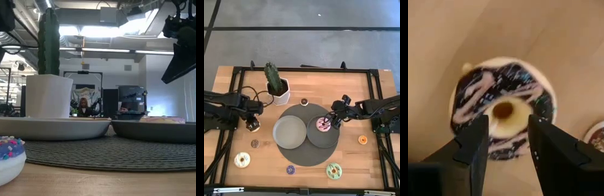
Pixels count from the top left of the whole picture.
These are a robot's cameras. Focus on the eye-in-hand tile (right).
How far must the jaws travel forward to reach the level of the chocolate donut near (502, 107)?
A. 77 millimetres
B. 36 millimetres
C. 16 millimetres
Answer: B.
